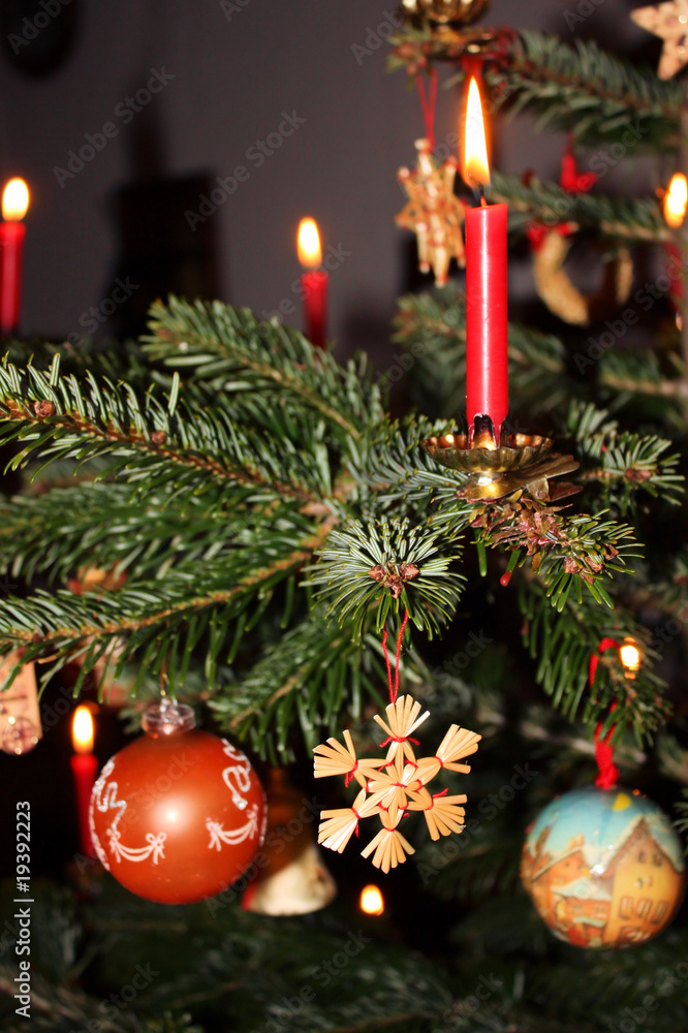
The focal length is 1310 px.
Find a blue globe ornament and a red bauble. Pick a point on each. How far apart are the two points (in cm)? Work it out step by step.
Blue globe ornament: at (603, 867), depth ≈ 49.7 cm
Red bauble: at (178, 810), depth ≈ 46.9 cm
Offset in the image plane ≈ 16.0 cm
Depth offset = 49.7 - 46.9 = 2.8 cm
Total distance = √(offset in the image plane² + depth offset²) = √(16.0² + 2.8²) = 16.2 cm
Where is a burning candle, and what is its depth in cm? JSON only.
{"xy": [485, 283], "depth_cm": 38.6}
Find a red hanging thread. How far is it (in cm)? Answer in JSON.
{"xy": [603, 745], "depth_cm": 50.4}
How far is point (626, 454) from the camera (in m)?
0.448
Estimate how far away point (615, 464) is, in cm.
44.6
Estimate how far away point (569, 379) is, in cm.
68.4
